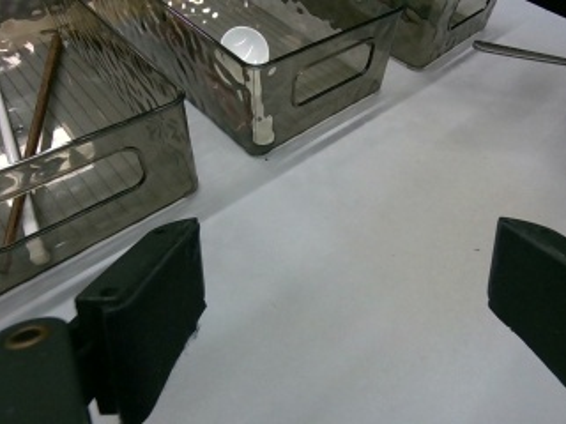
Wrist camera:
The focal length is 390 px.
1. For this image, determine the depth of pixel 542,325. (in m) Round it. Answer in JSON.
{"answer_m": 0.08}
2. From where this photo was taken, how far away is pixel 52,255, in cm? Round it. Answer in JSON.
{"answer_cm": 22}
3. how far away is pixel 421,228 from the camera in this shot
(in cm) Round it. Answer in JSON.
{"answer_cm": 26}
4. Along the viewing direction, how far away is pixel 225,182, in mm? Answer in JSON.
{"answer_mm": 276}
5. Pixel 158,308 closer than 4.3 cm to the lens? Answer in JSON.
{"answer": false}
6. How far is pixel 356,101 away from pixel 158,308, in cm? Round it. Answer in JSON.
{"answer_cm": 29}
